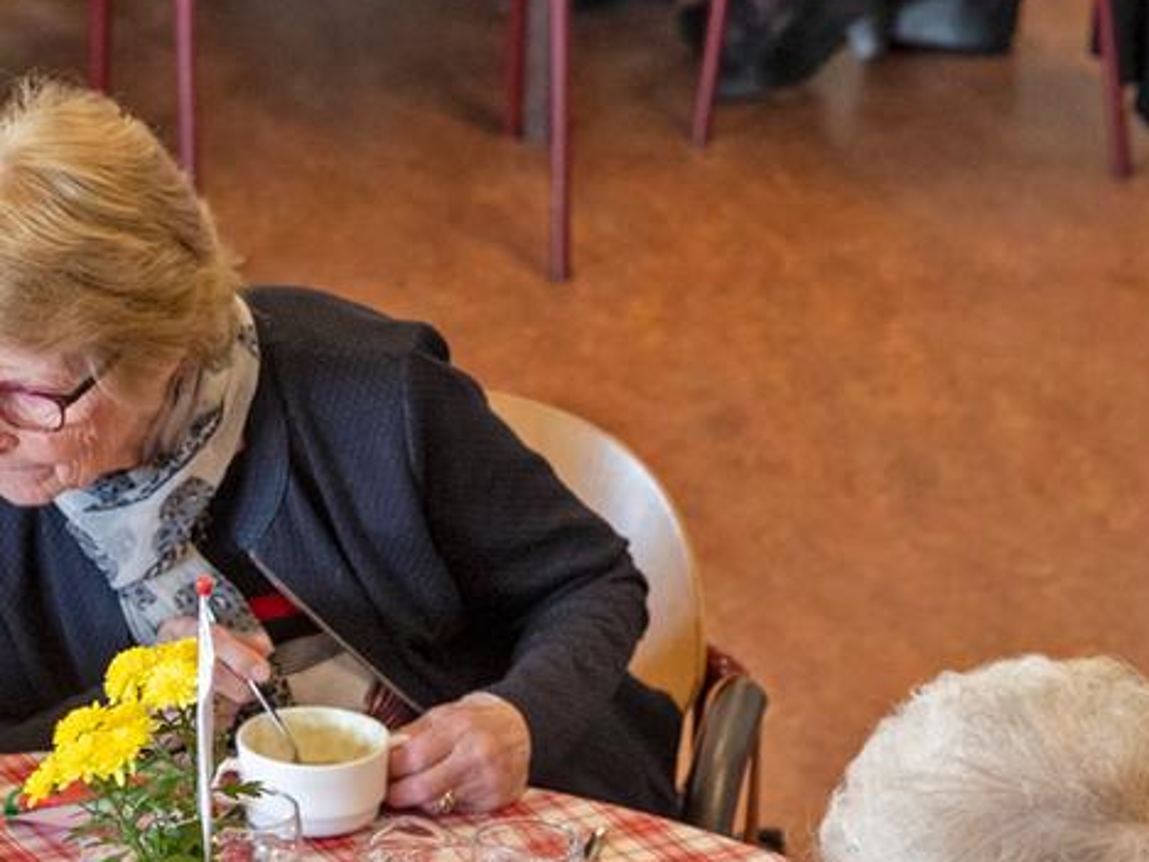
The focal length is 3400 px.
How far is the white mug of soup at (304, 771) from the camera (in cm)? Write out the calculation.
Opposite edges: (233, 762), (388, 762)
Physical size ≈ 13.8 cm
Size in pixels = 388 - 233 = 155 px
Depth = focal length · physical size / size in pixels = 3400 · 13.8 / 155 = 302.7 cm
